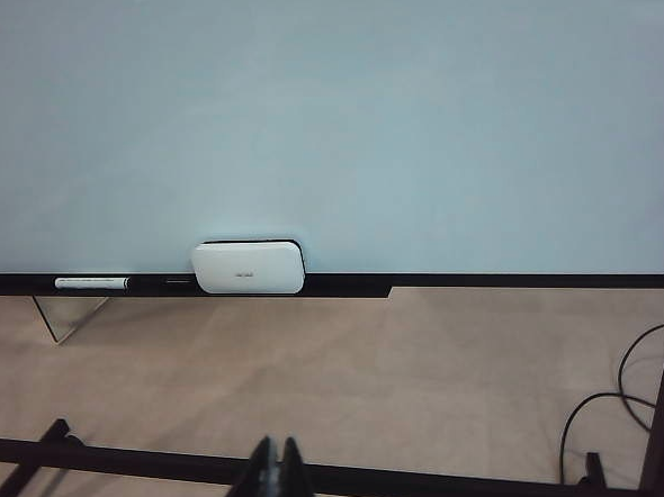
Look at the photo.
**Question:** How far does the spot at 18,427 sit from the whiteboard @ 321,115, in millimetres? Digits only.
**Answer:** 1431

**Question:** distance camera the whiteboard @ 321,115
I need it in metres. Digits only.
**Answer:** 0.491

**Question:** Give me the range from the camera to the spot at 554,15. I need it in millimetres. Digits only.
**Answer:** 410

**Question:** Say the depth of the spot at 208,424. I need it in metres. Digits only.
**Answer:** 1.333

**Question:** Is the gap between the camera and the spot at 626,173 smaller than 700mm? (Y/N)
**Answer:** Y

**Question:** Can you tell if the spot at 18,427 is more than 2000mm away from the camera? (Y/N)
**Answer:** N

